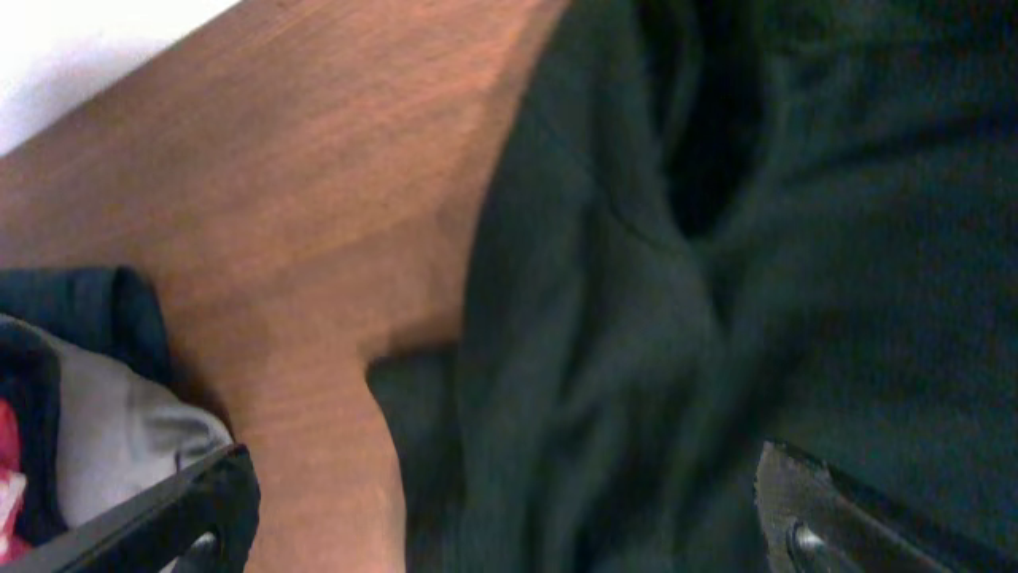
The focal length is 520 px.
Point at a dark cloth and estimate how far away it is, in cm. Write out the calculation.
Pixel: (93, 304)
Edge pixels: (77, 345), (111, 268)
Size in the image = sqrt((111 - 77)**2 + (345 - 268)**2) = 84 px
Real size ~ 4.3 cm
Distance = focal length * real size / size in the image = 520 * 4.3 / 84 = 26.6 cm
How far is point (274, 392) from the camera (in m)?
0.270
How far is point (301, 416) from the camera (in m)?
0.264
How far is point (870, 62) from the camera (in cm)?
17.9
